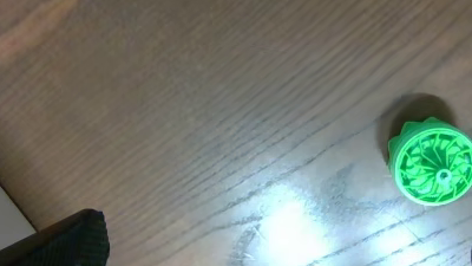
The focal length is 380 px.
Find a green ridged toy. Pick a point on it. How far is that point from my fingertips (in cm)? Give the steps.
Where the fingertips would meet: at (283, 245), depth ≈ 9.5 cm
Green ridged toy: at (433, 151), depth ≈ 22.8 cm
Forward = object depth − fingertip depth = 22.8 − 9.5 = 13.3 cm
Right of the fingertips ≈ 8.9 cm
Down from the fingertips ≈ -0.7 cm
Total distance = √(forward² + right² + down²) = √(13.3² + 8.9² + (-0.7)²) = 16.0 cm
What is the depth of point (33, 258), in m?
0.070
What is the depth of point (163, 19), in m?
0.236
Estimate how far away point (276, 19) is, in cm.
23.5
